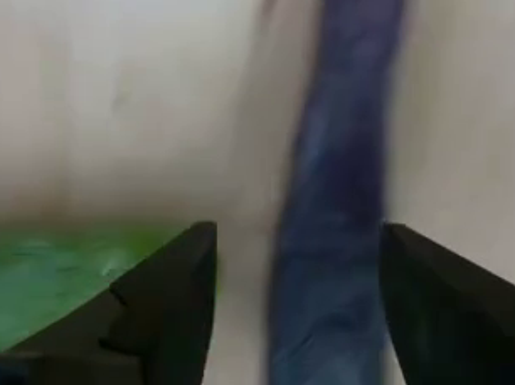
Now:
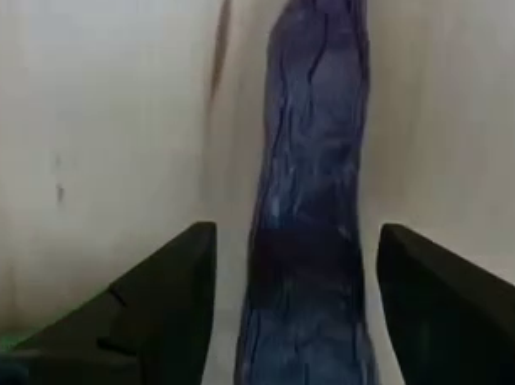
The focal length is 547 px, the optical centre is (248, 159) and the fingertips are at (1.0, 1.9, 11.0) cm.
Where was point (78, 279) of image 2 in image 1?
[126, 185]
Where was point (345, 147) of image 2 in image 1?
[374, 99]
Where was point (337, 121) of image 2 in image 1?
[370, 68]
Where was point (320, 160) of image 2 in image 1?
[352, 108]
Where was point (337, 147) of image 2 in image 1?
[367, 97]
